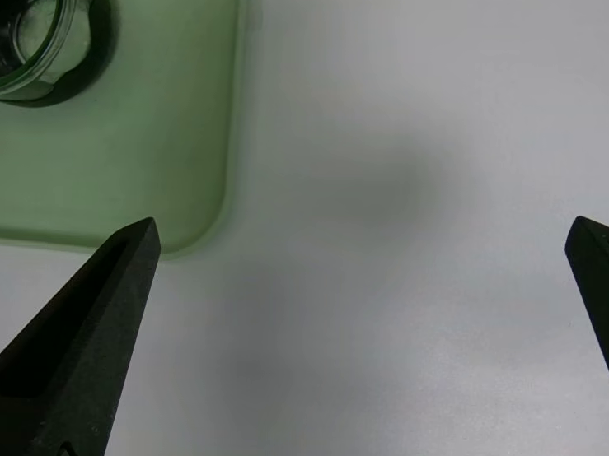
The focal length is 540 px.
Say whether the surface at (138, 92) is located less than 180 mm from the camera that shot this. nope
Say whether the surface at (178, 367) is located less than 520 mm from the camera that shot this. yep
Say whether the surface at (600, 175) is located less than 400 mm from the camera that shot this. yep
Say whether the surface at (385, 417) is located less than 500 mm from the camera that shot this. yep
